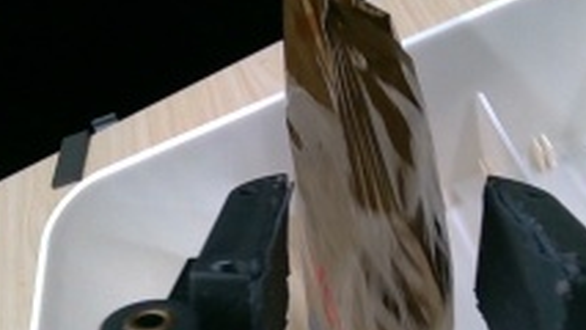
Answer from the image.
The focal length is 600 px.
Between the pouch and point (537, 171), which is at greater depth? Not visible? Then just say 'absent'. point (537, 171)
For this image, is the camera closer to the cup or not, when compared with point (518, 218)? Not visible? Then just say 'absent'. absent
